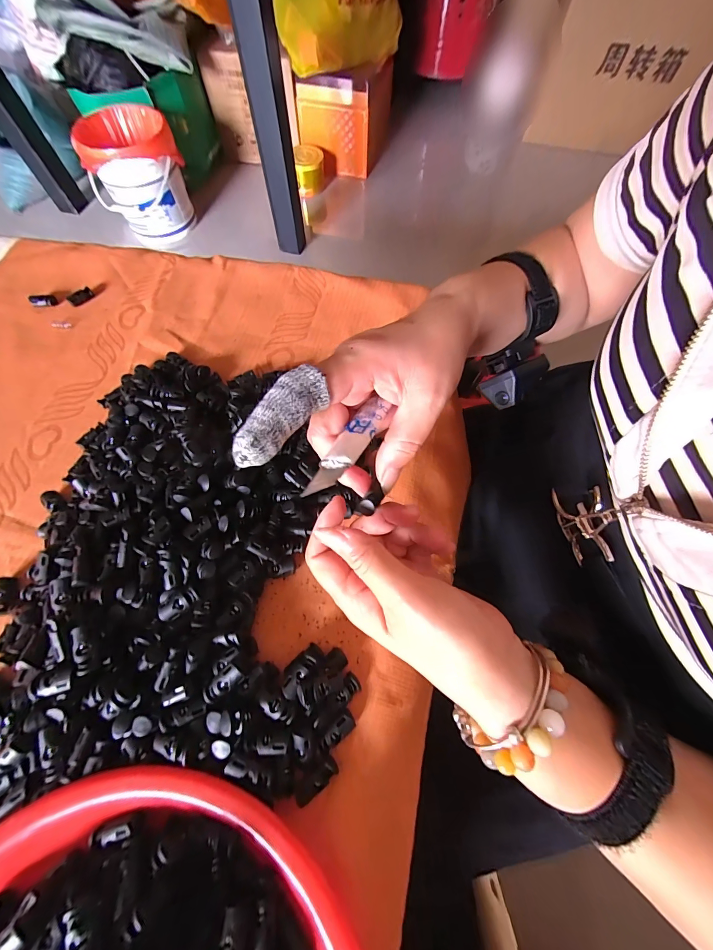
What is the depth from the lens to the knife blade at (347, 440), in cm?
17.9
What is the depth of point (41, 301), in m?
0.366
